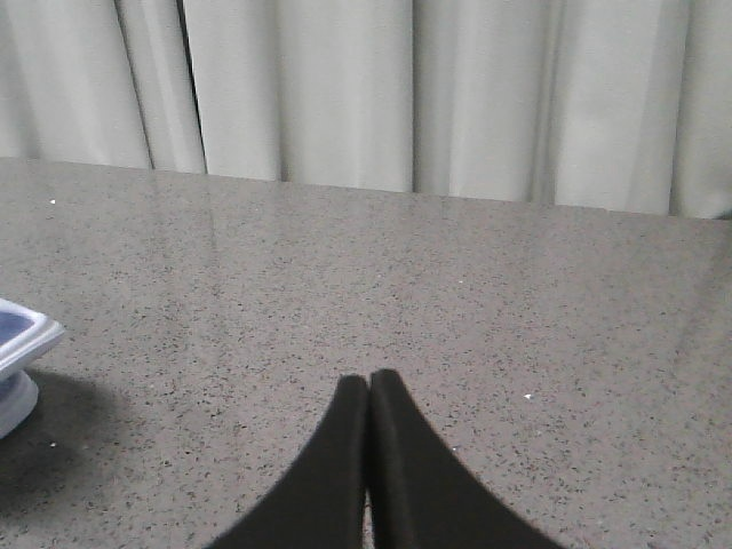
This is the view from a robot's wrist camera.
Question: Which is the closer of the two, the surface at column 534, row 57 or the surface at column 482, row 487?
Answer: the surface at column 482, row 487

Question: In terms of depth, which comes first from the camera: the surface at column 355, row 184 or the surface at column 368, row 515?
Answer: the surface at column 368, row 515

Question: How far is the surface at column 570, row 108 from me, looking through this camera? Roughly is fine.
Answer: 627 millimetres

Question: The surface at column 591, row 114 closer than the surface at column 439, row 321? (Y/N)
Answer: N

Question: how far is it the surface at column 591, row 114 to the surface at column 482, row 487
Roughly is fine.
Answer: 623 millimetres

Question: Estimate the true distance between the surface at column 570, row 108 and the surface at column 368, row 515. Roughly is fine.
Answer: 532 millimetres

